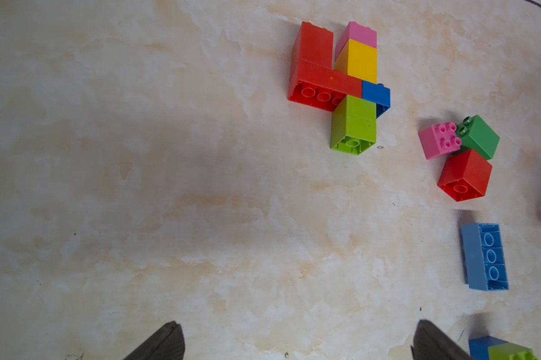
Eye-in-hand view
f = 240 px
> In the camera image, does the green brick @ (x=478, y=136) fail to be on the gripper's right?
No
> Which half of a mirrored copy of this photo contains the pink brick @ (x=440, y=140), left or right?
Left
